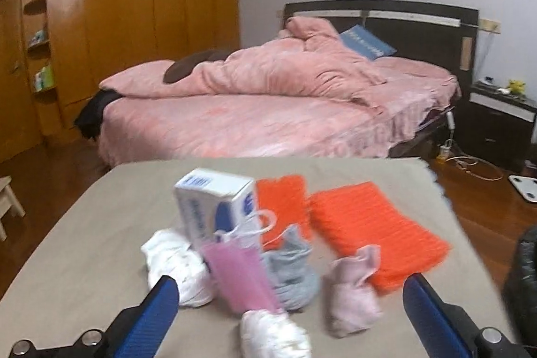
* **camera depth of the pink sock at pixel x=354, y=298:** 8.2 in
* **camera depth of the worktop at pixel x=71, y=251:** 11.3 in
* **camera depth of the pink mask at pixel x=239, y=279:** 7.2 in
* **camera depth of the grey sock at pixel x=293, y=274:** 8.5 in
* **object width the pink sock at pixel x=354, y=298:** 1.5 in
